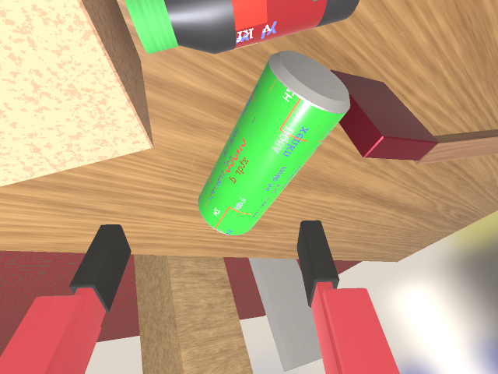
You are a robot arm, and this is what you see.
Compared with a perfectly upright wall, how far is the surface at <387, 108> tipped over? 0 degrees
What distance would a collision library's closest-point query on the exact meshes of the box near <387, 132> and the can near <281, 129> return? 0.2 inches
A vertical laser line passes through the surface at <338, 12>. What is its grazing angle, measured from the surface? 62 degrees
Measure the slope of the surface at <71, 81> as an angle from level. 0 degrees
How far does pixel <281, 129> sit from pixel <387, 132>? 2.4 inches
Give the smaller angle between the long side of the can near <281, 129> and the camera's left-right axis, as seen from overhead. 64 degrees
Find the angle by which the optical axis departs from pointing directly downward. 57 degrees
